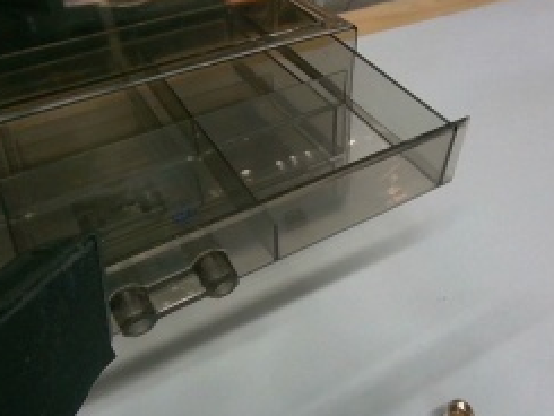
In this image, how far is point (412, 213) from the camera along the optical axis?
0.28m

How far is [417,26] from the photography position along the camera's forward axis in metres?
0.46

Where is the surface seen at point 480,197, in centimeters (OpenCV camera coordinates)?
(12.0, -0.6, 28.4)

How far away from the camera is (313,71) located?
8.85 inches

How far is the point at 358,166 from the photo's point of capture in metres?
0.15

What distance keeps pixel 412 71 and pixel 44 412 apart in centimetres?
38.5

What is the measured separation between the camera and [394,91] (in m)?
0.19

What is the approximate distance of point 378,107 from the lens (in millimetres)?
204

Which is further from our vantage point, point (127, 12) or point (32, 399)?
point (127, 12)

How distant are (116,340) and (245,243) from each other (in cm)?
11.2

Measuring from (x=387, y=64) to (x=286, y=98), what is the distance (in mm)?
226

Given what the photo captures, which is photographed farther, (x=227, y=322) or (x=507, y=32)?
(x=507, y=32)

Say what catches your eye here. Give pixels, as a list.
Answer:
- smoky clear compartment box [102,107]

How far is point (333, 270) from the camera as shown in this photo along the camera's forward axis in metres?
0.25

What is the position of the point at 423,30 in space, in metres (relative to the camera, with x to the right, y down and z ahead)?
(0.135, -0.163, 0.452)

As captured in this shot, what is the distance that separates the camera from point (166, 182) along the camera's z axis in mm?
206

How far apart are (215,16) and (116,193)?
139 millimetres

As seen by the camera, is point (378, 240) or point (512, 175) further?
point (512, 175)
